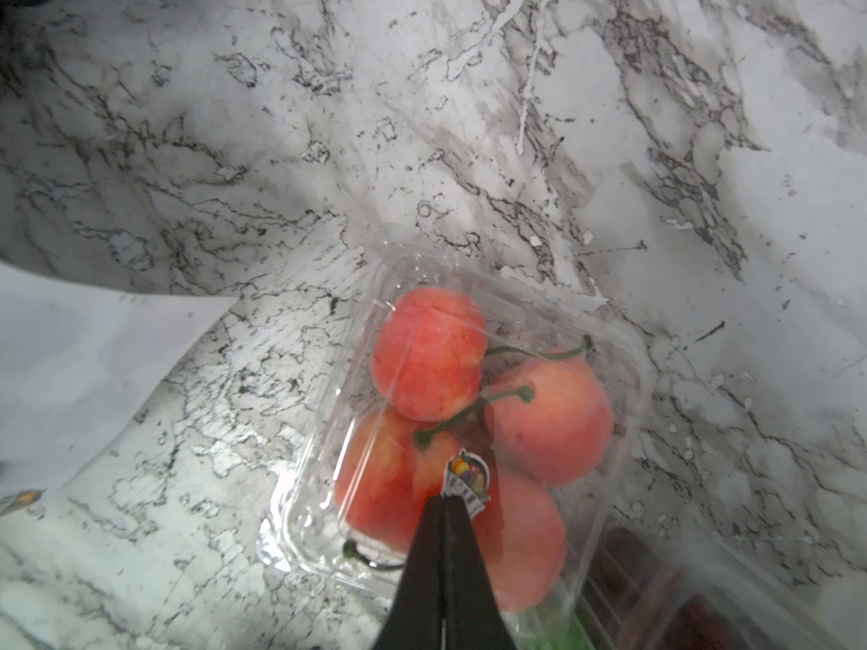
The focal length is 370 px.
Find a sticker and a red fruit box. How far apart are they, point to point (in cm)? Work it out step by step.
Sticker: pixel (468, 477), depth ≈ 11.2 cm
Red fruit box: pixel (428, 358), depth ≈ 11.4 cm
Gap in the image plane ≈ 3.6 cm
Depth gap = 11.4 − 11.2 = 0.2 cm
Total distance = √(gap in the image plane² + depth gap²) = √(3.6² + 0.2²) = 3.6 cm
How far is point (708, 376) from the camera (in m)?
0.169
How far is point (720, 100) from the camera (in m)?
0.169
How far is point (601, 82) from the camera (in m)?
0.161
